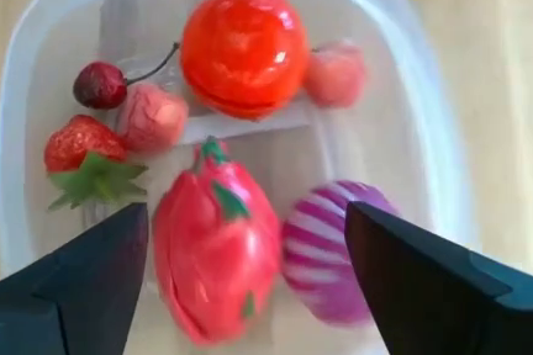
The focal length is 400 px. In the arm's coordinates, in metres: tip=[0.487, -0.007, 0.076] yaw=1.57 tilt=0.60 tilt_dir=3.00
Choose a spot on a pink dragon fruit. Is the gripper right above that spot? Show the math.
Pink dragon fruit: at (215, 239)
Spot straight below the gripper: (240, 224)
Offset right in the image ≈ -0.008 m
Offset up in the image ≈ -0.005 m
Image right, in the arm's axes = (cos(yaw), sin(yaw)) = (cos(1.57), sin(1.57)) = (0.001, 1.000)
Image up, in the arm's axes = (-sin(yaw), cos(yaw)) = (-1.000, 0.001)
Move = offset right · image right + offset up · image up = -0.008 · (0.001, 1.000) + (-0.005) · (-1.000, 0.001) = (0.005, -0.008) m
Target = tip + move = (0.487, -0.007) + (0.005, -0.008) = (0.492, -0.015) m
Distance to move = √(0.005² + (-0.008)²) = 0.009 m
Lined up (within 0.02 m)? 0.009 < 0.02, so yes
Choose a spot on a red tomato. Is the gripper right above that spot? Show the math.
Red tomato: at (244, 32)
Spot straight below the gripper: (240, 224)
Offset right in the image ≈ 0.003 m
Offset up in the image ≈ 0.072 m
Image right, in the arm's axes = (cos(yaw), sin(yaw)) = (cos(1.57), sin(1.57)) = (0.001, 1.000)
Image up, in the arm's axes = (-sin(yaw), cos(yaw)) = (-1.000, 0.001)
Move = offset right · image right + offset up · image up = 0.003 · (0.001, 1.000) + 0.072 · (-1.000, 0.001) = (-0.072, 0.003) m
Target = tip + move = (0.487, -0.007) + (-0.072, 0.003) = (0.415, -0.004) m
Distance to move = √((-0.072)² + 0.003²) = 0.072 m
Lined up (within 0.02 m)? 0.072 ≥ 0.02, so no
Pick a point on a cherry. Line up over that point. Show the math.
Cherry: at (104, 84)
Spot straight below the gripper: (240, 224)
Offset right in the image ≈ -0.052 m
Offset up in the image ≈ 0.059 m
Image right, in the arm's axes = (cos(yaw), sin(yaw)) = (cos(1.57), sin(1.57)) = (0.001, 1.000)
Image up, in the arm's axes = (-sin(yaw), cos(yaw)) = (-1.000, 0.001)
Move = offset right · image right + offset up · image up = -0.052 · (0.001, 1.000) + 0.059 · (-1.000, 0.001) = (-0.059, -0.052) m
Target = tip + move = (0.487, -0.007) + (-0.059, -0.052) = (0.428, -0.059) m
Distance to move = √((-0.059)² + (-0.052)²) = 0.079 m
Lined up before the move (within 0.02 m)? 0.079 ≥ 0.02, so no
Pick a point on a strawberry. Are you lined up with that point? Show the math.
Strawberry: at (85, 152)
Spot straight below the gripper: (240, 224)
Offset right in the image ≈ -0.056 m
Offset up in the image ≈ 0.029 m
Image right, in the arm's axes = (cos(yaw), sin(yaw)) = (cos(1.57), sin(1.57)) = (0.001, 1.000)
Image up, in the arm's axes = (-sin(yaw), cos(yaw)) = (-1.000, 0.001)
Move = offset right · image right + offset up · image up = -0.056 · (0.001, 1.000) + 0.029 · (-1.000, 0.001) = (-0.029, -0.056) m
Target = tip + move = (0.487, -0.007) + (-0.029, -0.056) = (0.458, -0.063) m
Distance to move = √((-0.029)² + (-0.056)²) = 0.063 m
Lined up (within 0.02 m)? 0.063 ≥ 0.02, so no
